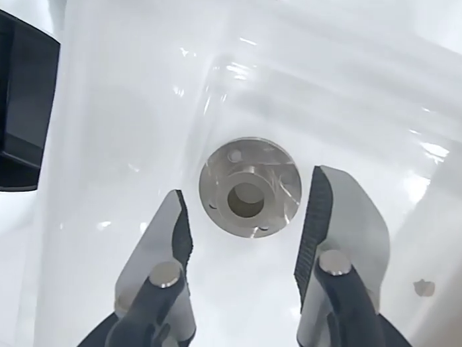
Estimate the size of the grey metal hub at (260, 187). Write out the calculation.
Physical span ≈ 5.5 cm
Edge pixels: (198, 187), (301, 187)
Span in pixels = 301 - 198 = 103 px
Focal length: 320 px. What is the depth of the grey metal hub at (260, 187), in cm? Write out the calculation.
Distance from the camera = focal length · physical span / span in pixels = 320 · 5.5 / 103 = 17.1 cm
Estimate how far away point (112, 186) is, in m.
0.194
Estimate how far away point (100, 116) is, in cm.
17.9
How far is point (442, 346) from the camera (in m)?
0.201
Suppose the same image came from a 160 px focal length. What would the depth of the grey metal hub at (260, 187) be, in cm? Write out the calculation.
Distance from the camera = focal length · physical span / span in pixels = 160 · 5.5 / 103 = 8.5 cm
